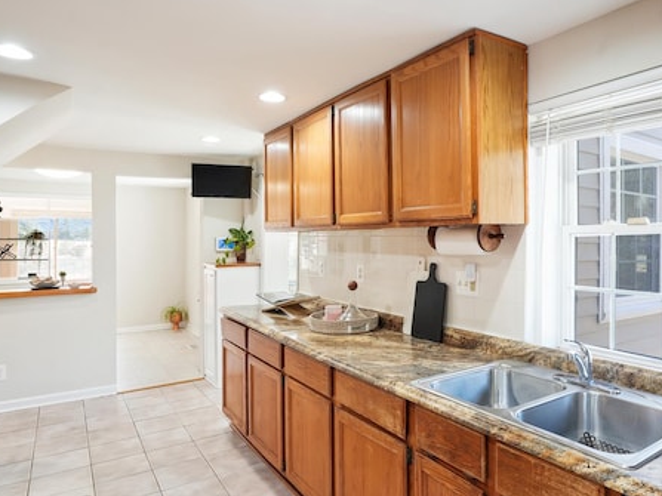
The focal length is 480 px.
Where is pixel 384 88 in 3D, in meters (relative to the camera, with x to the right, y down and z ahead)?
(0.28, -0.80, 2.40)

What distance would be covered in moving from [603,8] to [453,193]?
0.86 meters

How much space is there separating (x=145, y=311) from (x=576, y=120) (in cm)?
693

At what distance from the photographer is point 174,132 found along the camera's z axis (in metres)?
3.90

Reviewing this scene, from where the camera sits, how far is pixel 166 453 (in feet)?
10.7

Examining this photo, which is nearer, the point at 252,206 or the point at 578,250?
the point at 578,250

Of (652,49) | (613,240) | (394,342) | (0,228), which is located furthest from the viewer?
(0,228)

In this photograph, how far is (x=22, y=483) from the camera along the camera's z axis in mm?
2933

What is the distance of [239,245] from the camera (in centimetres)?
486

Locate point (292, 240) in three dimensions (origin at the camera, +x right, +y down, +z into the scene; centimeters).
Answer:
(-33, -6, 441)

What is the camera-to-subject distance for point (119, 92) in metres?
2.93

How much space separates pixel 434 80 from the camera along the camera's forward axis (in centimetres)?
207

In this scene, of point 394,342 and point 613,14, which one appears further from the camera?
point 394,342

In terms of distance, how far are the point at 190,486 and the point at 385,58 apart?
2.56 meters

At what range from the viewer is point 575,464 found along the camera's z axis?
1.08 metres

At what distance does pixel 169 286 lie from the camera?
25.1ft

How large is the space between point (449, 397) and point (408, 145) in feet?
3.86

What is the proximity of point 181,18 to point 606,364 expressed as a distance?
2.11 meters

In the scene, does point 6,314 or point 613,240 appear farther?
point 6,314

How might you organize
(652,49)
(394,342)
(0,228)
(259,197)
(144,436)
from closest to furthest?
(652,49) < (394,342) < (144,436) < (259,197) < (0,228)

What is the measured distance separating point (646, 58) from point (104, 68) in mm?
2438

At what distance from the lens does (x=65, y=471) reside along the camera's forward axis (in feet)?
10.1

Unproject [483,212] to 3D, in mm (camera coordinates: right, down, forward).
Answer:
(620, -143, 1874)
